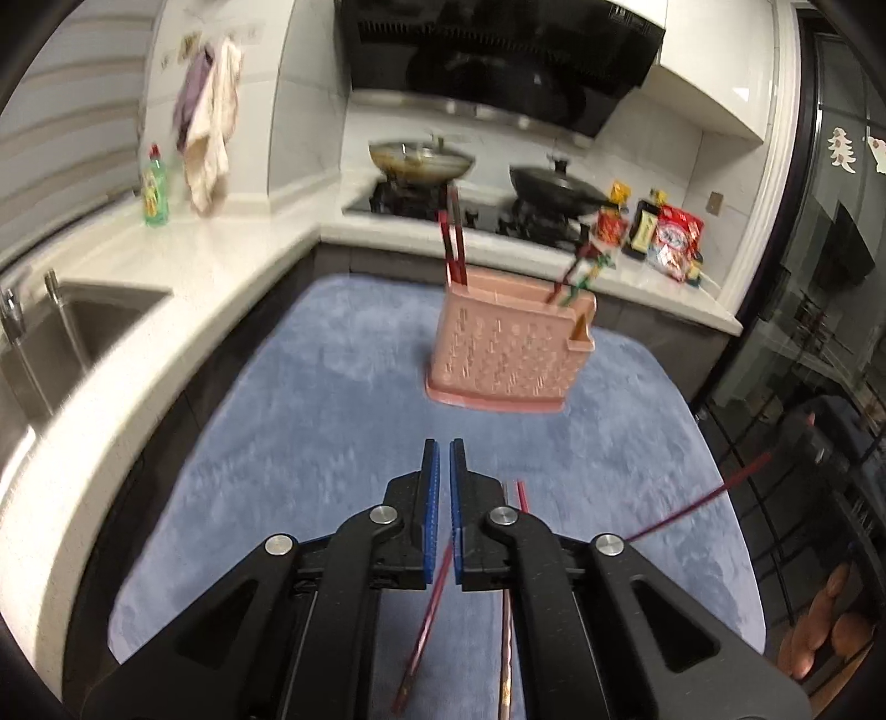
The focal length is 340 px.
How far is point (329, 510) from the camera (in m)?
0.27
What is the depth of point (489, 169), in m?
1.13
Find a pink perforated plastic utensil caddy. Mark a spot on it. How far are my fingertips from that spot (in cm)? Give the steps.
Where the fingertips would meet: at (443, 448), depth ≈ 13.1 cm
Pink perforated plastic utensil caddy: at (509, 351), depth ≈ 36.6 cm
Forward = object depth − fingertip depth = 36.6 − 13.1 = 23.5 cm
Right of the fingertips ≈ 7.1 cm
Down from the fingertips ≈ -4.4 cm
Straight-line distance = √(forward² + right² + down²) = √(23.5² + 7.1² + (-4.4)²) = 24.9 cm
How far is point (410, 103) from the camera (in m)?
0.94
